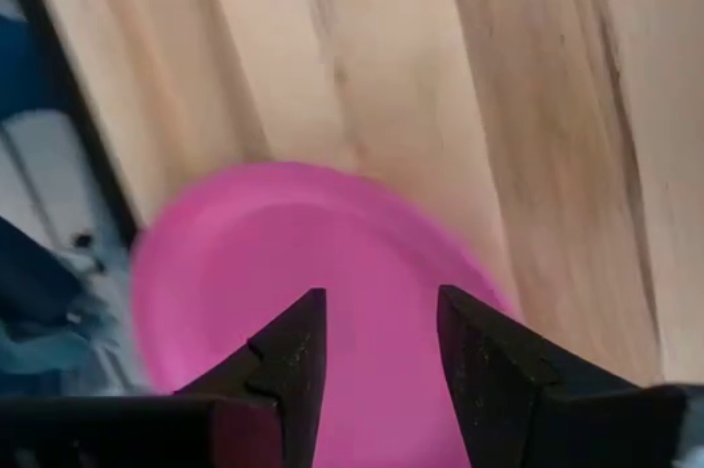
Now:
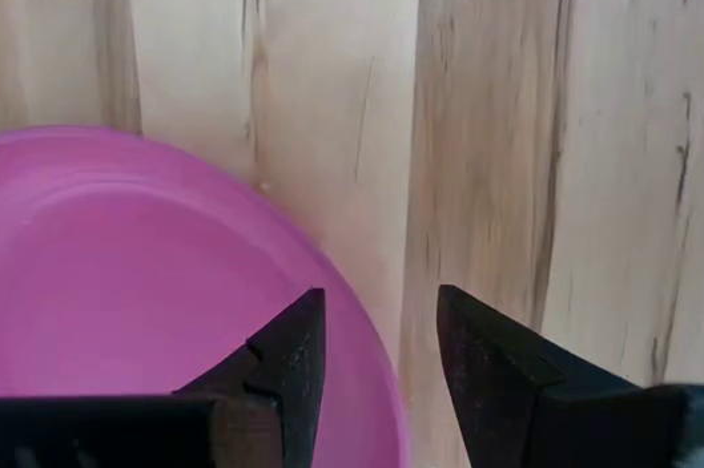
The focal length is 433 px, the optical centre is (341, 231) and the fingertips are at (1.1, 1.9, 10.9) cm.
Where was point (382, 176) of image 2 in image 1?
[462, 141]
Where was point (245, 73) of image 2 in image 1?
[333, 92]
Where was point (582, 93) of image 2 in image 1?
[625, 10]
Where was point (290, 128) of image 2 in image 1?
[377, 124]
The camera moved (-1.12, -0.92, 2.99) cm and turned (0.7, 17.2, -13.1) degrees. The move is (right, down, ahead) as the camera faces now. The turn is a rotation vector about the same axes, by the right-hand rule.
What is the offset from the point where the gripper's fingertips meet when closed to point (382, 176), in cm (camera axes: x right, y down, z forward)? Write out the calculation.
Match in image 1: (462, 141)
Lens distortion: small
Corrected for the turn = (462, 141) rotated by (-0.7, -17.2, 13.1) degrees = (346, 164)
Parallax in x = 346 - 382 = -36 px
Pixels from centre = 346 - 341 = 5 px
Depth = (focal length · move right - pixels from centre · move ahead) / parallax = (433 · (-1.12) - 5 · 2.99) / (-36) = (-484.96 - 14.95) / (-36) = -499.91 / (-36) = 13.9 cm
Right of the camera = (x - centre x) · depth / focal length = (382 - 341) · 13.9 / 433 = 1.3 cm
Down from the camera = (y - centre y) · depth / focal length = (176 - 231) · 13.9 / 433 = -1.8 cm
Offset = (right, down, depth) - fingertips = (1.3, -1.8, 13.9) - (1.1, 1.9, 10.9) = (0.2, -3.7, 3.0) cm
Is that point where the fingertips would close? no
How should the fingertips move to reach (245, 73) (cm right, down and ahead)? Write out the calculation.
Match in image 1: (333, 92)
Lens distortion: small, but there's too little parallax to triangulate reliably
Estimated depth ≈ 13.3 cm
Right of the camera = (x - centre x) · depth / focal length = (245 - 341) · 13.3 / 433 = -2.9 cm
Down from the camera = (y - centre y) · depth / focal length = (73 - 231) · 13.3 / 433 = -4.9 cm
Offset = (right, down, depth) - fingertips = (-2.9, -4.9, 13.3) - (1.1, 1.9, 10.9) = (-4.0, -6.8, 2.4) cm
Is that point where the fingertips would close? no
